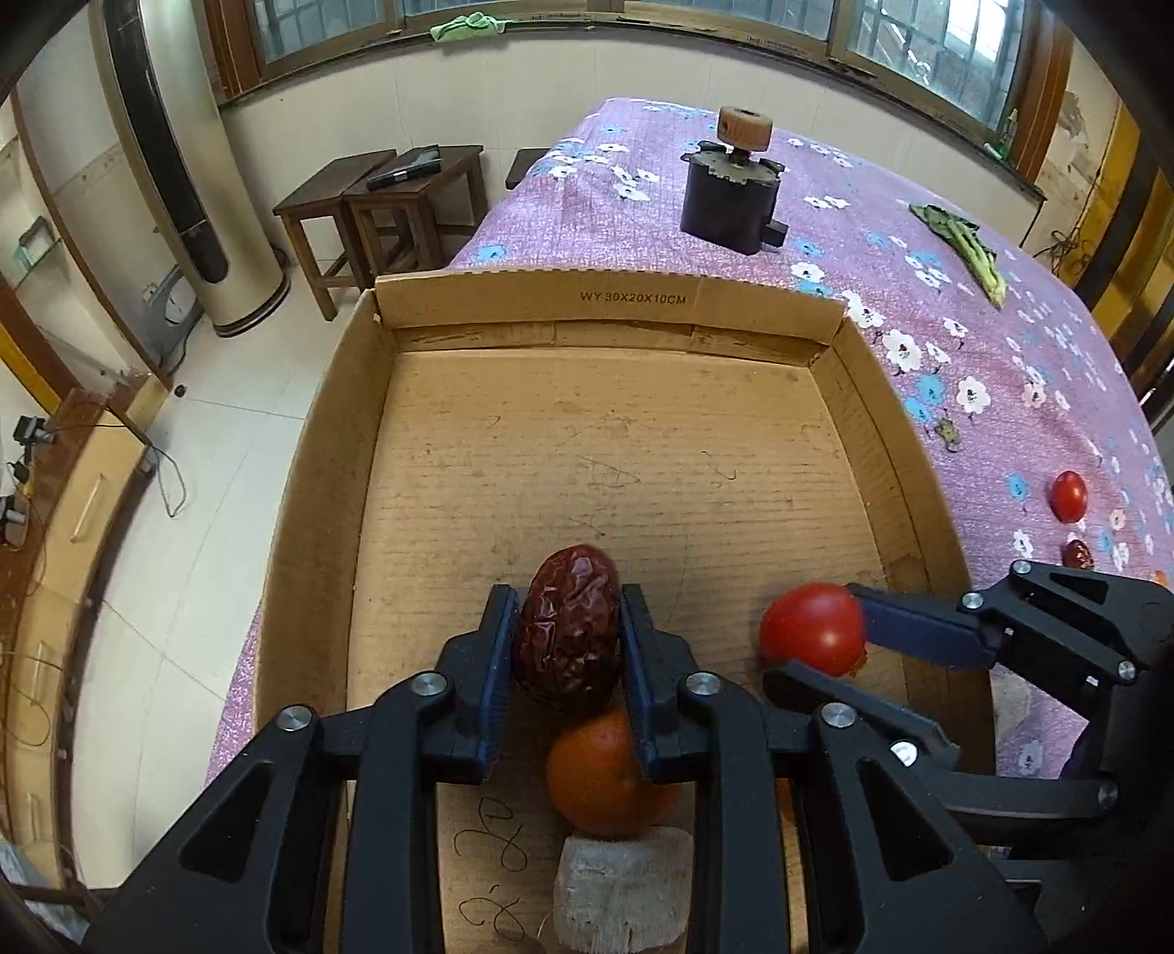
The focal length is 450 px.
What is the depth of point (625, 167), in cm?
29.8
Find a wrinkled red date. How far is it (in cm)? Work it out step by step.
Pixel: (569, 627)
Edge pixels: (516, 630), (617, 630)
Size in pixels = 617 - 516 = 101 px
Real size ≈ 2.4 cm
Distance from the camera = focal length * real size / size in pixels = 450 * 2.4 / 101 = 10.7 cm
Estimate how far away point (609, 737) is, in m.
0.091
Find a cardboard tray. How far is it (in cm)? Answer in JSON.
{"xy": [715, 432], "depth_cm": 16.6}
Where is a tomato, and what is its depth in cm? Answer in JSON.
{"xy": [813, 624], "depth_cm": 10.5}
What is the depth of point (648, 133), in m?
0.359
